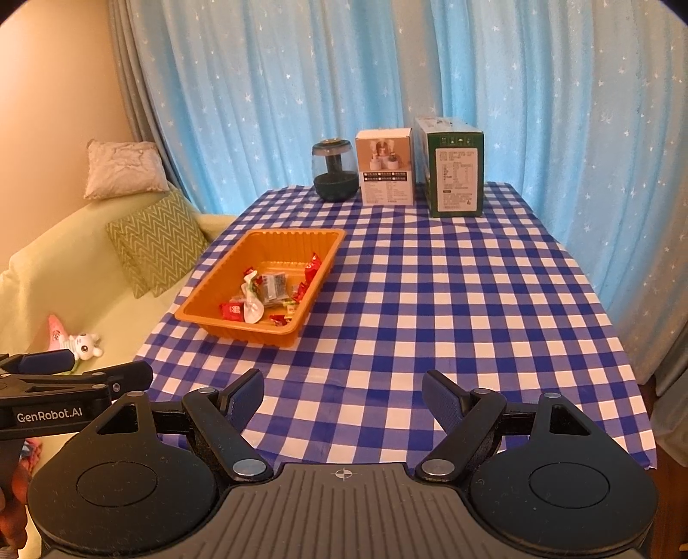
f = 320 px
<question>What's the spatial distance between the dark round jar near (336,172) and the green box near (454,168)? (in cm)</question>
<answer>34.0 centimetres</answer>
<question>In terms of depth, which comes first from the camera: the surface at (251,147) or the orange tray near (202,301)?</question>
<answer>the orange tray near (202,301)</answer>
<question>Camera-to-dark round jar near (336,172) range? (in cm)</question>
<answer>83.8 centimetres</answer>
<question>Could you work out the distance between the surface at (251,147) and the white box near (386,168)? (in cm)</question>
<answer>72.3 centimetres</answer>
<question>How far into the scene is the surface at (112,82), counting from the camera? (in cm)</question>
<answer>111.3 centimetres</answer>
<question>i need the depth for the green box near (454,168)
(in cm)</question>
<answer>62.8 centimetres</answer>
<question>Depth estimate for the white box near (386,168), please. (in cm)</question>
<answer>73.7 centimetres</answer>
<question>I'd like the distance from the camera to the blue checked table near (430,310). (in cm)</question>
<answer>48.4 centimetres</answer>
